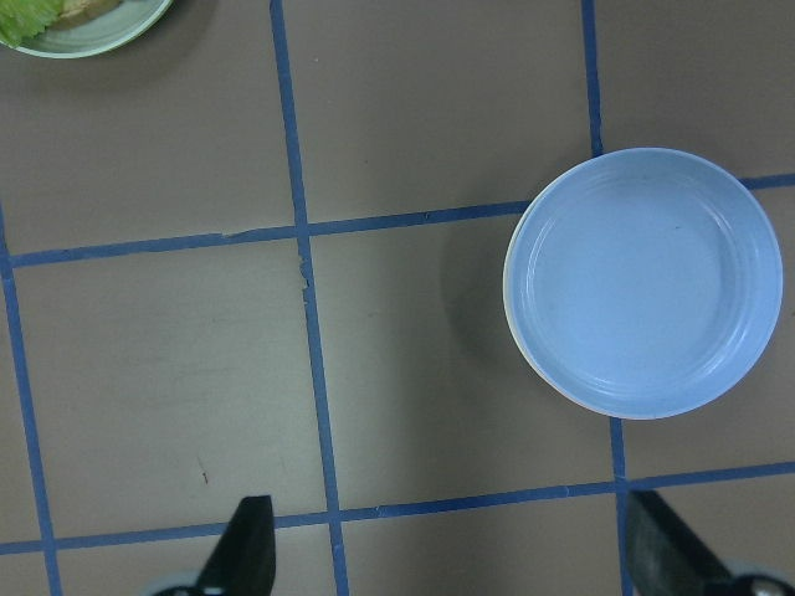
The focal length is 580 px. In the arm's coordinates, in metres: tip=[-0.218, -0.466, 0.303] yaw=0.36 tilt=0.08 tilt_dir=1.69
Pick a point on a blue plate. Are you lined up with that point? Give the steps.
Blue plate: at (641, 279)
Where the gripper would land: (412, 355)
Gap right in the image ≈ 0.187 m
Gap up in the image ≈ 0.059 m
Image right, in the arm's axes = (cos(yaw), sin(yaw)) = (cos(0.36), sin(0.36)) = (0.936, 0.352)
Image up, in the arm's axes = (-sin(yaw), cos(yaw)) = (-0.352, 0.936)
Move = gap right × image right + gap up × image up = 0.187 × (0.936, 0.352) + 0.059 × (-0.352, 0.936) = (0.154, 0.121) m
New position = tip + move = (-0.218, -0.466) + (0.154, 0.121) = (-0.064, -0.345) m
Distance to move = √(0.154² + 0.121²) = 0.196 m
Lined up (within 0.02 m)? 0.196 ≥ 0.02, so no
